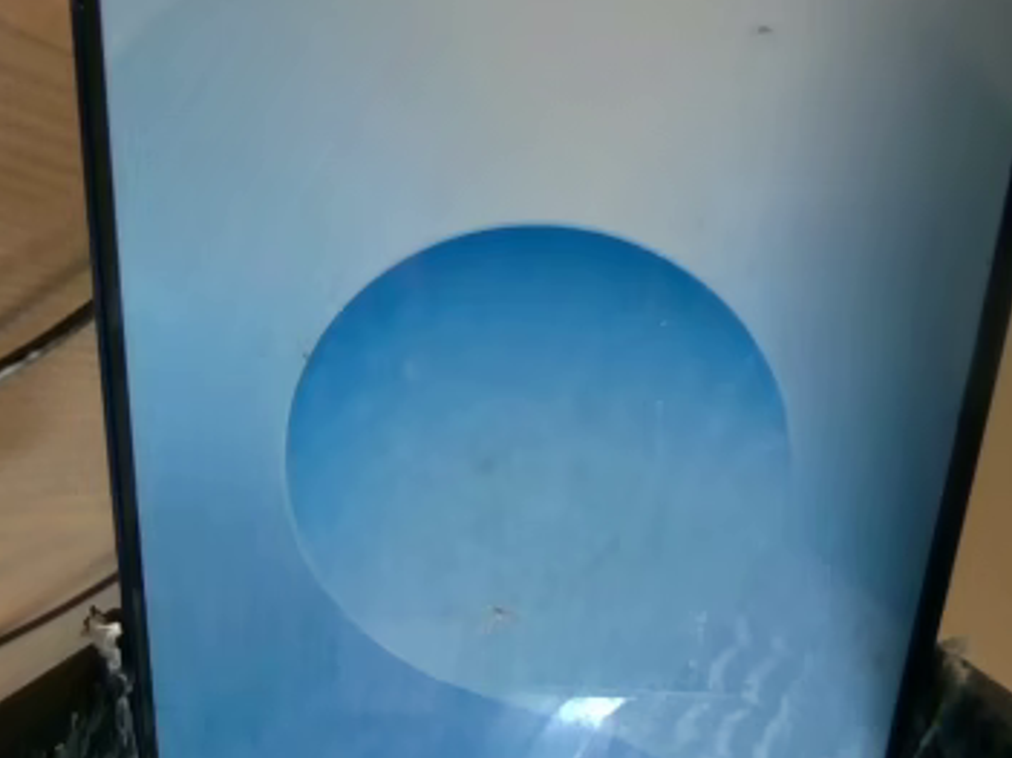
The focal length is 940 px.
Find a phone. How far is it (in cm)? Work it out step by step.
Position in the image: (569, 122)
Edge pixels: (105, 368), (993, 368)
Span in the image = 993 - 105 = 888 px
True span ≈ 7.0 cm
Distance = focal length * true span / span in the image = 940 * 7.0 / 888 = 7.4 cm
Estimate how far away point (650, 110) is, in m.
0.068
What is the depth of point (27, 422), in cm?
28.3
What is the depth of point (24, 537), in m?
0.341
